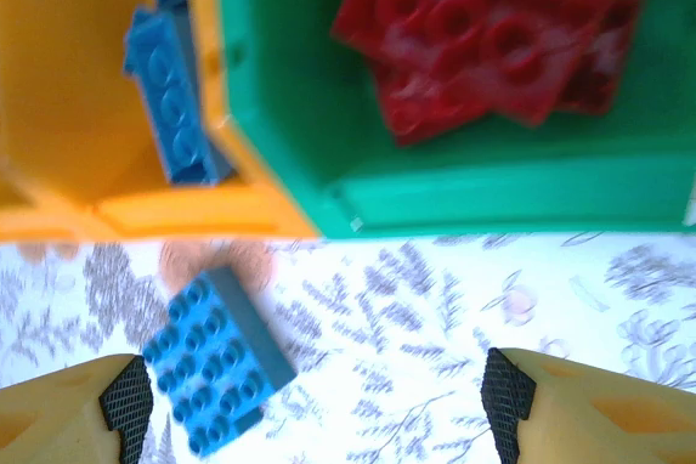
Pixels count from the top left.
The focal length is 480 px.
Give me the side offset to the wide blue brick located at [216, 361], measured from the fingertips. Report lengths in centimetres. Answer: 4.4 centimetres to the left
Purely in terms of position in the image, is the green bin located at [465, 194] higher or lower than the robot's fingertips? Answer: higher
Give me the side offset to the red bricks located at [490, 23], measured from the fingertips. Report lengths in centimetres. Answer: 4.5 centimetres to the right
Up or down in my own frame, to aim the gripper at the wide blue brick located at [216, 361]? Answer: down
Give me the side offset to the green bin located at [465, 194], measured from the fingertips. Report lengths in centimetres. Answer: 4.2 centimetres to the right
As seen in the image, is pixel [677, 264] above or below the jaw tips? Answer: above
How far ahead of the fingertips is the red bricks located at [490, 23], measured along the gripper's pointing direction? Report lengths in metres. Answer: approx. 0.059 metres
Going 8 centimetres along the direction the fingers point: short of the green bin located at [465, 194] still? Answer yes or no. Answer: no
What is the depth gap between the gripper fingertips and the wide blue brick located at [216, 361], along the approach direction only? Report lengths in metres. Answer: approx. 0.095 metres
